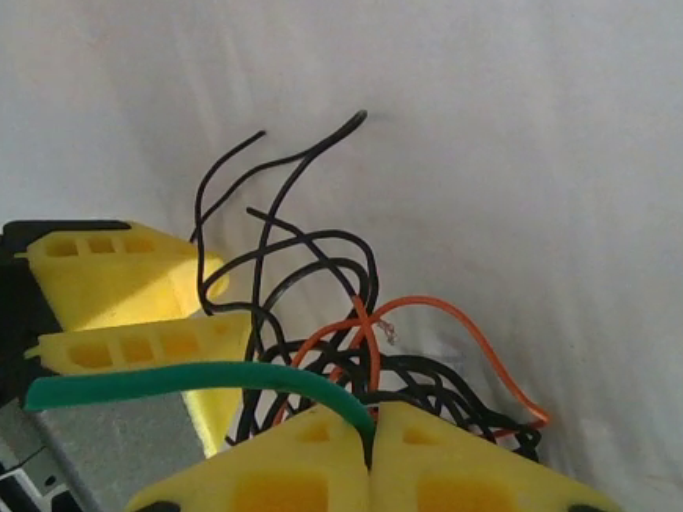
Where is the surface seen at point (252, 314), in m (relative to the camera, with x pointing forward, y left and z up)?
(0.199, 0.028, -0.018)

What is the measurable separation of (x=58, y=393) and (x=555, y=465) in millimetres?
125

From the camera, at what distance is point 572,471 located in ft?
0.500

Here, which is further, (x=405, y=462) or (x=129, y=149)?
(x=129, y=149)

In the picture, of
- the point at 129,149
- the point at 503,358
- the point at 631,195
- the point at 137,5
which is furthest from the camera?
the point at 129,149

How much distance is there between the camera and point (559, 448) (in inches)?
6.04

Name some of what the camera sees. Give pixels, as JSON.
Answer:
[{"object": "green cable", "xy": [179, 382]}]

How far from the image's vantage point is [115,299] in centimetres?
20.8

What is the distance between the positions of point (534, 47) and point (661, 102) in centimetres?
3.1

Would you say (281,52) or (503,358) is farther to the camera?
(281,52)

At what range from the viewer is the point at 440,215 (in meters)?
0.164

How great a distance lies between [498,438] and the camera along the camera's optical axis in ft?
0.535

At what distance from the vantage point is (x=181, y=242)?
0.724 ft

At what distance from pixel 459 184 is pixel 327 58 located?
5.7 cm

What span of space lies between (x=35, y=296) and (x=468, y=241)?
5.27 inches

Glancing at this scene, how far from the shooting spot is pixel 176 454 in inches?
6.69

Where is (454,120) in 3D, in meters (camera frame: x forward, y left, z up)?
(0.156, -0.029, 0.035)

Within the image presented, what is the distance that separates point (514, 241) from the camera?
15.1cm
